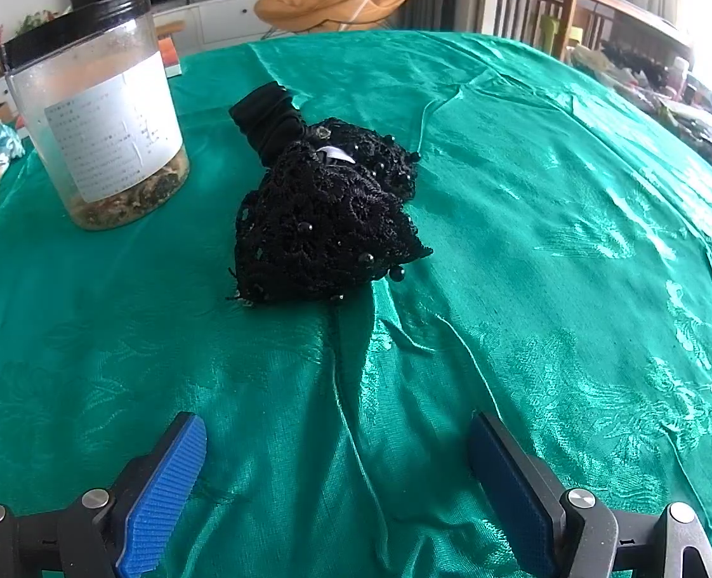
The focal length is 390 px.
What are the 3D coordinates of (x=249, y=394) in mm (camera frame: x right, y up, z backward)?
(-35, -35, -123)

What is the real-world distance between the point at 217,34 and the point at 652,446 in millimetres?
2853

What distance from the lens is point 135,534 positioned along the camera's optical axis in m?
0.06

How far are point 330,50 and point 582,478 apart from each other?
17.88 inches

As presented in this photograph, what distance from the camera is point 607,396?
12.4 centimetres

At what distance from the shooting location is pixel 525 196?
0.20m

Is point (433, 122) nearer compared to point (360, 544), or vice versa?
point (360, 544)

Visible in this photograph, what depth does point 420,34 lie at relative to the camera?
0.48 m

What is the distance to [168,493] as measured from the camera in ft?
0.26

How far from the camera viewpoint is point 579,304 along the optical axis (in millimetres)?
154

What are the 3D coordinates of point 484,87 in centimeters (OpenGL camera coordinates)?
(12.5, 19.3, -32.7)

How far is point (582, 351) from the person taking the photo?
5.42 inches

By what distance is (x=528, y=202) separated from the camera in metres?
0.20

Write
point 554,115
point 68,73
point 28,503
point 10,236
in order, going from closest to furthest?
point 28,503
point 68,73
point 10,236
point 554,115

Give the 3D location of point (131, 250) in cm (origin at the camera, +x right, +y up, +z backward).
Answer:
(-10.9, 2.0, -16.9)

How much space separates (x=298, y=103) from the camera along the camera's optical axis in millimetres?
275

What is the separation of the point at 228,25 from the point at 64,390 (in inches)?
109.03

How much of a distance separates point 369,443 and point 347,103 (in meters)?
0.25

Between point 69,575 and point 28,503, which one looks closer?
point 69,575

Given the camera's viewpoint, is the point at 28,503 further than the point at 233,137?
No

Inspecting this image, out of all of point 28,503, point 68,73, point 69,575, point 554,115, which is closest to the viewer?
point 69,575

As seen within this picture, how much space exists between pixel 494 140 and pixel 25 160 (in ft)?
1.31

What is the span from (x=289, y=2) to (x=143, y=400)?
6.899 ft
